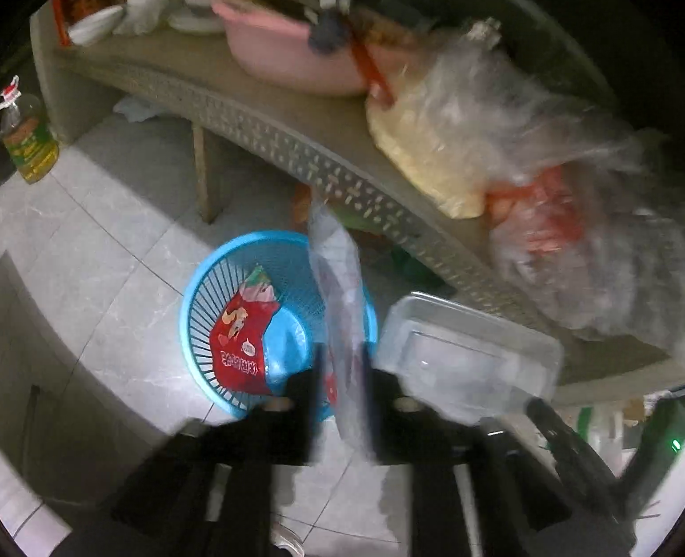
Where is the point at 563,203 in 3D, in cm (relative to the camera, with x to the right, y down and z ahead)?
(24.2, -8.4, 21.8)

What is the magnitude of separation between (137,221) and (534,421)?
735mm

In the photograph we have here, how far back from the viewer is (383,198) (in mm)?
260

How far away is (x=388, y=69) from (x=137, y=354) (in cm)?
59.1

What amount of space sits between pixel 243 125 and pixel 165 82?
0.15m

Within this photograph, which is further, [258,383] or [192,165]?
[192,165]

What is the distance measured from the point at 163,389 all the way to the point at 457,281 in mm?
520

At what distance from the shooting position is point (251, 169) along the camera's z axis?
0.62m

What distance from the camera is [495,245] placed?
24.7cm

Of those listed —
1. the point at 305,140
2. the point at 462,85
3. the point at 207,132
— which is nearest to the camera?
the point at 462,85

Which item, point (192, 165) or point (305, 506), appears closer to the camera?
point (305, 506)

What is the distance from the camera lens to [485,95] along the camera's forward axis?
7.09 inches

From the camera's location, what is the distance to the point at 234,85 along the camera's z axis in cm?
23.9

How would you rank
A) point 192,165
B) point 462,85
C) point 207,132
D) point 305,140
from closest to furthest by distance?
point 462,85 → point 305,140 → point 207,132 → point 192,165

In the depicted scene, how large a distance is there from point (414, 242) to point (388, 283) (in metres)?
0.33

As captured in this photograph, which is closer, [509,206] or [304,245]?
[509,206]

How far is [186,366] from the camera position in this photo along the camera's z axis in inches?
17.05

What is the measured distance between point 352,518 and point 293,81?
2.492ft

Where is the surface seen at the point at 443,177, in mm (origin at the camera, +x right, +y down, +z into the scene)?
(98, -98, 240)

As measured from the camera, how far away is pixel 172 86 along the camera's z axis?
0.23 m

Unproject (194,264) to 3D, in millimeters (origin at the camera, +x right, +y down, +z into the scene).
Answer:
(-304, -32, 504)

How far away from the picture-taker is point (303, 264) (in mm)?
398

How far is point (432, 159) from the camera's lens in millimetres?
230
